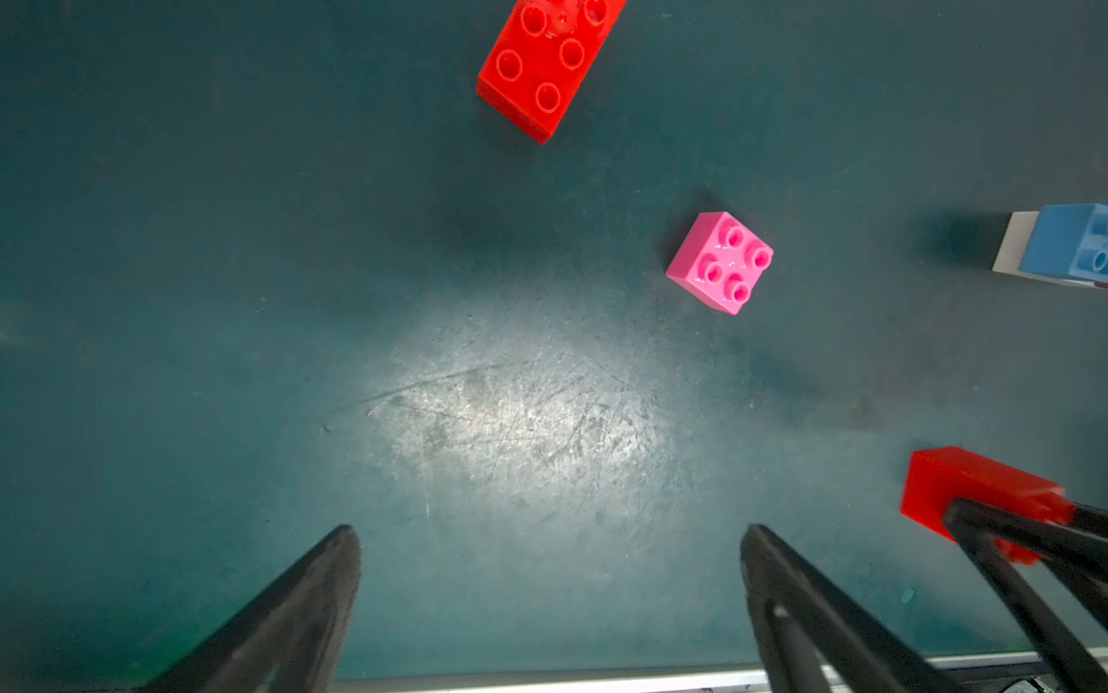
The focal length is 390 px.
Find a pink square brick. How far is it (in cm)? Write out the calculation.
Location: (721, 261)
Edges: (685, 239), (756, 282)
Size in pixels = sqrt((756 - 685)^2 + (282 - 239)^2) = 83 px
True size: about 3.5 cm
Distance from the camera = focal length * true size / size in pixels = 390 * 3.5 / 83 = 16.4 cm
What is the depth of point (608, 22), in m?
0.14
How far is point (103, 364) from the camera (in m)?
0.14
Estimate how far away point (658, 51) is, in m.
0.16
